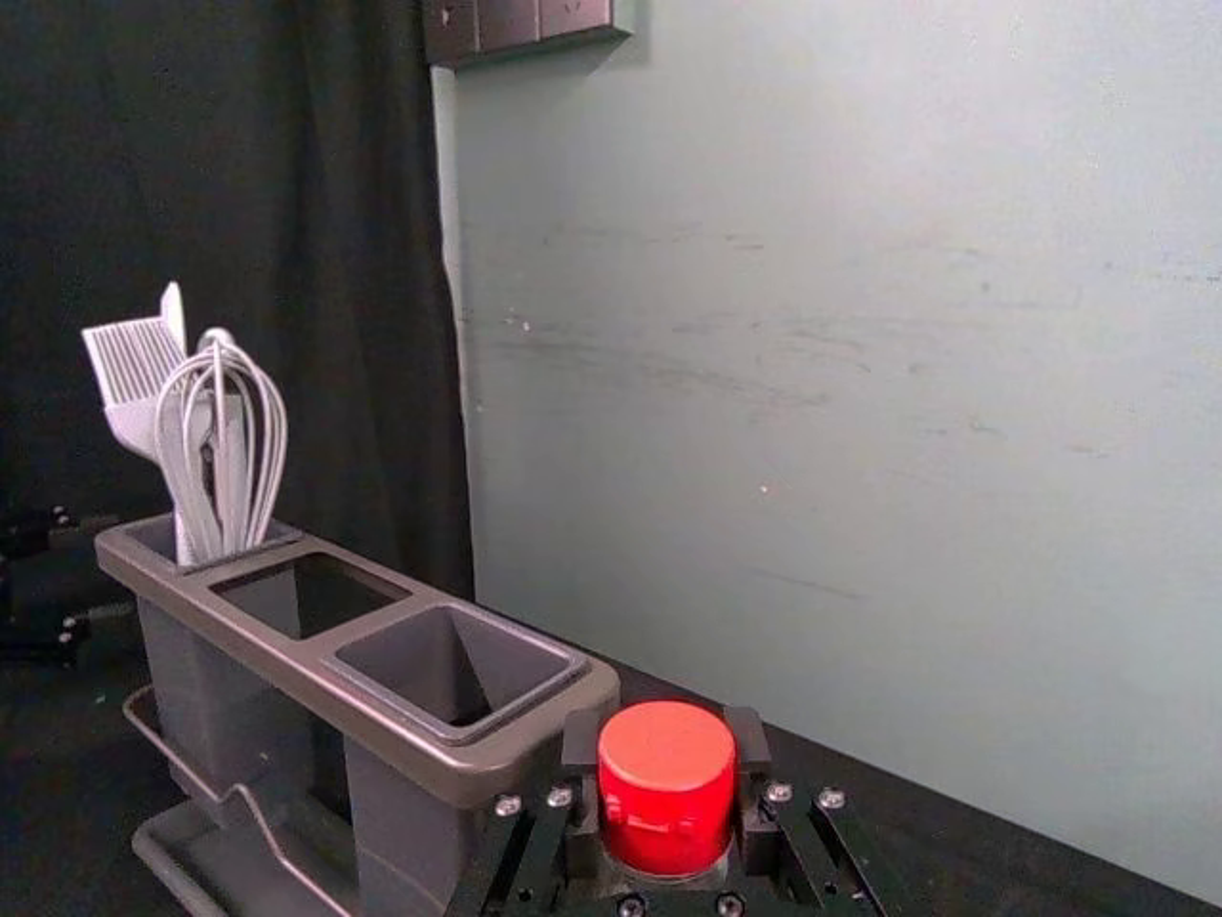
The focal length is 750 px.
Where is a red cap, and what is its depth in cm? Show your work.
Pixel: (667, 784)
Edges: (668, 700), (668, 877)
Apparent span = 877 − 700 = 177 px
True span ≈ 3.0 cm
Depth = focal length × true span / apparent span = 750 × 3.0 / 177 = 12.7 cm
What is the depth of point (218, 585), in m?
0.27
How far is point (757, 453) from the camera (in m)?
0.74
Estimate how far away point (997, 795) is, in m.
0.67
